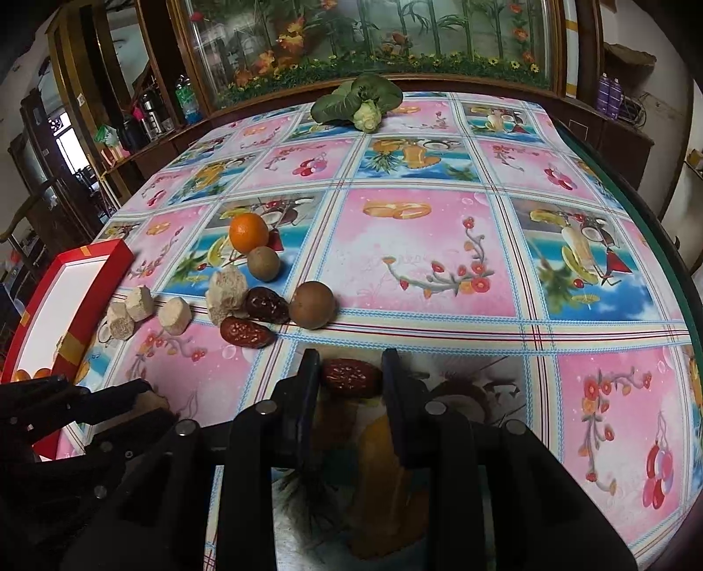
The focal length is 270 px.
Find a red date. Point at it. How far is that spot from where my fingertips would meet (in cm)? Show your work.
Where the fingertips would meet: pixel (350, 364), depth ≈ 12.9 cm
Red date: pixel (350, 377), depth ≈ 11.0 cm
Forward = object depth - fingertip depth = 11.0 - 12.9 = -1.9 cm
Right of the fingertips ≈ 0.0 cm
Down from the fingertips ≈ 0.1 cm
Straight-line distance = √(forward² + right² + down²) = √((-1.9)² + 0.0² + 0.1²) = 1.9 cm
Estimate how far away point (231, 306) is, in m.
0.137
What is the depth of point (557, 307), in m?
0.128
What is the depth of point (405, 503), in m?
0.085
